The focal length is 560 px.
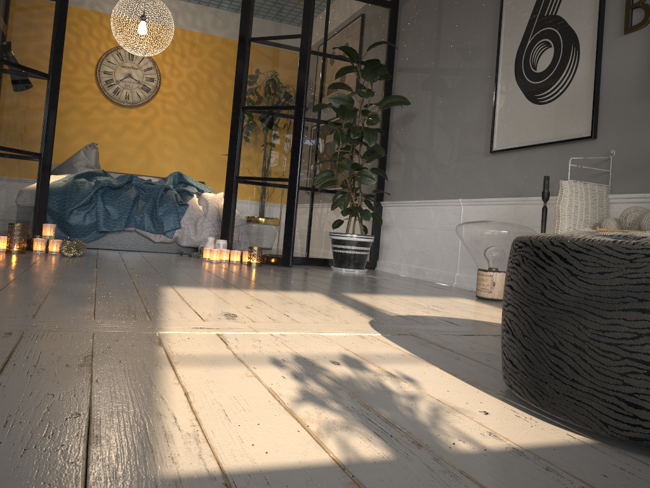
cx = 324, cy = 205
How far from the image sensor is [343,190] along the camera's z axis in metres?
4.83

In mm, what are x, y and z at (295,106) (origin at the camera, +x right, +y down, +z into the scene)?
(-224, -750, 4253)

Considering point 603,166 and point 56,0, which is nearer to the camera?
point 603,166

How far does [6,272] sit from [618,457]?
8.27 feet

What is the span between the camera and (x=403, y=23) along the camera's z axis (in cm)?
492

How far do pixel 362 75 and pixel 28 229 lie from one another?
2.63 meters

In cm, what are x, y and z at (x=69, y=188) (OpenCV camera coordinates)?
(-203, -14, 446)

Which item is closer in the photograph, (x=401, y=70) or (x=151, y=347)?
(x=151, y=347)

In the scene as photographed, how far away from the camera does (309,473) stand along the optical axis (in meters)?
0.72

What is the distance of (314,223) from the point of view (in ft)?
15.5

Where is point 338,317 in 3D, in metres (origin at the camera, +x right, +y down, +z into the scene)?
(0.05, 0.40, 2.03)

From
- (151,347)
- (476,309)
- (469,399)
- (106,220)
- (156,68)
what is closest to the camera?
(469,399)

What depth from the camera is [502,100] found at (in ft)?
11.6

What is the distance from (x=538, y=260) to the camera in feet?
3.47

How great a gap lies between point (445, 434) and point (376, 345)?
685 mm

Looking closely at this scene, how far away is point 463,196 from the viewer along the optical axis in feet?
12.7

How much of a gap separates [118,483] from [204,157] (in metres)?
6.56

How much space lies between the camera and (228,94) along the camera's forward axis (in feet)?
23.4

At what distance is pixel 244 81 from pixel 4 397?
3792 mm

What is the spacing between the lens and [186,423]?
859 millimetres

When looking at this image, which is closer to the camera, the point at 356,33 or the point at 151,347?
the point at 151,347

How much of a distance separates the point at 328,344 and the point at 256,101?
316 cm

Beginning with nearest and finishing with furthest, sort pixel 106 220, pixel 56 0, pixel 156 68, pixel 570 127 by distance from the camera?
pixel 570 127
pixel 56 0
pixel 106 220
pixel 156 68
